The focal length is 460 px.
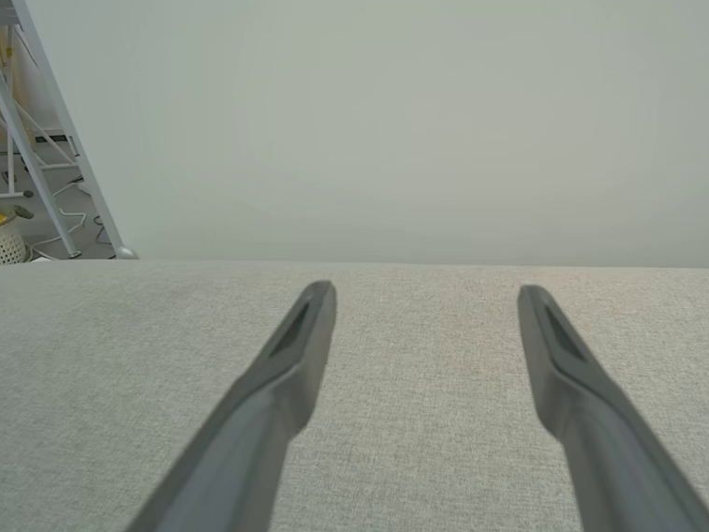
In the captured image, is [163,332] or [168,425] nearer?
[168,425]

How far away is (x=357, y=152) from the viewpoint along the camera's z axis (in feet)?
2.158

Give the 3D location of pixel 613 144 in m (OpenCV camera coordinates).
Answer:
(0.325, -0.153, 0.537)

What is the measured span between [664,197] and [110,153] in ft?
2.806

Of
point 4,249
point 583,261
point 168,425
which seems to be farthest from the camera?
point 4,249

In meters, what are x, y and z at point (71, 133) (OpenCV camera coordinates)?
(-0.471, -0.223, 0.809)

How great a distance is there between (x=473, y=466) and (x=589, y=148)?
45.5 cm

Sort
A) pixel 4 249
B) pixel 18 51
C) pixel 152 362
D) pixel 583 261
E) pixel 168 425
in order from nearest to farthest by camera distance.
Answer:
pixel 168 425
pixel 152 362
pixel 583 261
pixel 4 249
pixel 18 51

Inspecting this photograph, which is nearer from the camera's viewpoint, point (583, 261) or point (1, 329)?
point (1, 329)

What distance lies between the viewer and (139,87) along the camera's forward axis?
723 mm

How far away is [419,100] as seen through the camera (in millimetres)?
590

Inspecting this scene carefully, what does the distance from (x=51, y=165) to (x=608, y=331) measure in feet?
9.886

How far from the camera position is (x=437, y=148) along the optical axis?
61.5cm

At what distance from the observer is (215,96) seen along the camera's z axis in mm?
688

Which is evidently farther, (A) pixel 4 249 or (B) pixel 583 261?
(A) pixel 4 249

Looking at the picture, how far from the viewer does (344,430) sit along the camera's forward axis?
0.295m

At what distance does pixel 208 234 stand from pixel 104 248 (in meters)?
0.931

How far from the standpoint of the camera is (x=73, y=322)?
1.488 ft

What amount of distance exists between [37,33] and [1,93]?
0.797m

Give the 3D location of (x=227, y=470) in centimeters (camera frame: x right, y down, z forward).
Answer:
(-1.8, 3.0, 6.9)

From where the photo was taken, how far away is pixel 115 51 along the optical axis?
2.310ft

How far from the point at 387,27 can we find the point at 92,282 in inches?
17.91

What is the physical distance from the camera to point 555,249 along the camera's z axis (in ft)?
2.076
